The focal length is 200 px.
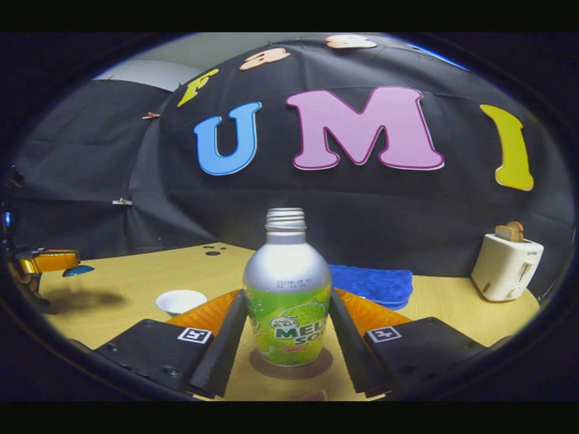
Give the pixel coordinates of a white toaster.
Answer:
(505, 265)

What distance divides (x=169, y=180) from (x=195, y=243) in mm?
373

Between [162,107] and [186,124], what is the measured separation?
393mm

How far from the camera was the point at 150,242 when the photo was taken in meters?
0.622

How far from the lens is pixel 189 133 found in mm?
649

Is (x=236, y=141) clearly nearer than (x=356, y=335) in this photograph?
No

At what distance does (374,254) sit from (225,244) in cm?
52.3

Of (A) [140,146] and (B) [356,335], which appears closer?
(B) [356,335]

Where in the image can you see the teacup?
[181, 300]

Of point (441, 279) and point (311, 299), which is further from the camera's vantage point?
point (441, 279)

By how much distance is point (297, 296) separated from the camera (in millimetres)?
107

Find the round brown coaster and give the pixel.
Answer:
(316,366)

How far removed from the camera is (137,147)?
68.8 centimetres

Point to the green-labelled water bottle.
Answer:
(286, 313)

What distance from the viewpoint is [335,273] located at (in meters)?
0.440

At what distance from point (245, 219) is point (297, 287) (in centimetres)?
53.0

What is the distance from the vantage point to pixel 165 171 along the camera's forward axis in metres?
0.774

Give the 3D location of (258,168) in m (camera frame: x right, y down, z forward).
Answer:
(-0.093, -0.165, 0.558)

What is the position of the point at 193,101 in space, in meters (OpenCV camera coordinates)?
(-0.405, -0.565, 0.609)

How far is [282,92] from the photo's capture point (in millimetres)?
477

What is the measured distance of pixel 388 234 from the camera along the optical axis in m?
0.435
